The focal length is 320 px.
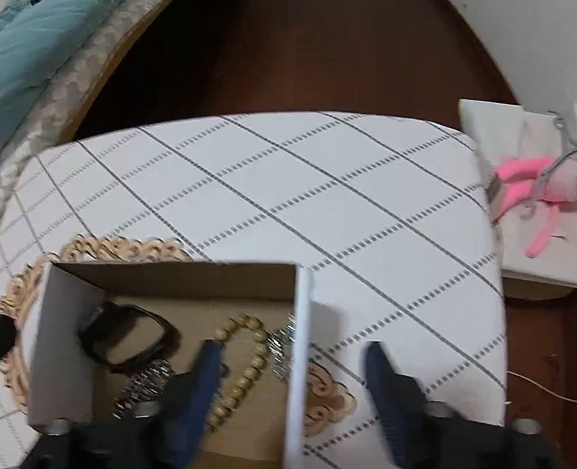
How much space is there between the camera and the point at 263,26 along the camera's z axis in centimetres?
114.6

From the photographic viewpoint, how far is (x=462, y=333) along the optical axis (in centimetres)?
18.9

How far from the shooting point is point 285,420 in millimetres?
178

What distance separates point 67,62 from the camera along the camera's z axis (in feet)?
1.41

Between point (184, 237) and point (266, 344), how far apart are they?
10.9cm

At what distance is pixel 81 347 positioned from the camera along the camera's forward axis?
0.19m

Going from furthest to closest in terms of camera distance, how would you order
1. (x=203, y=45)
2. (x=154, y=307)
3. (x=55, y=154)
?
(x=203, y=45)
(x=55, y=154)
(x=154, y=307)

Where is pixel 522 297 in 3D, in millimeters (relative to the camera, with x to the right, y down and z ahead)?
(475, 114, 503)

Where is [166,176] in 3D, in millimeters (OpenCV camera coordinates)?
(-113, -56, 275)

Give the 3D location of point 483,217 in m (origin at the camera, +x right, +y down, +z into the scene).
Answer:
(0.159, -0.018, 0.224)

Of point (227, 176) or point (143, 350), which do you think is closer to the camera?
point (143, 350)

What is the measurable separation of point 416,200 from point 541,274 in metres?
0.40

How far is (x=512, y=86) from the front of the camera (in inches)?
30.14

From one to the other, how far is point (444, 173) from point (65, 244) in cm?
36.2

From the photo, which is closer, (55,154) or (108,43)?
(55,154)

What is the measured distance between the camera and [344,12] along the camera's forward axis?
1.16m

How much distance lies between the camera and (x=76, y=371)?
182 millimetres

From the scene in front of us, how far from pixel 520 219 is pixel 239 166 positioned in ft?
1.68

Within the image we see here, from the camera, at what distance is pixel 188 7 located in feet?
4.48

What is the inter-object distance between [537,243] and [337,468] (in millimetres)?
524

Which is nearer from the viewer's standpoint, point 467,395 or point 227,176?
point 467,395

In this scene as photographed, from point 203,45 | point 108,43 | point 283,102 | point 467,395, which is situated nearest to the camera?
point 467,395

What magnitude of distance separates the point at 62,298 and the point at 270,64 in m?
1.06
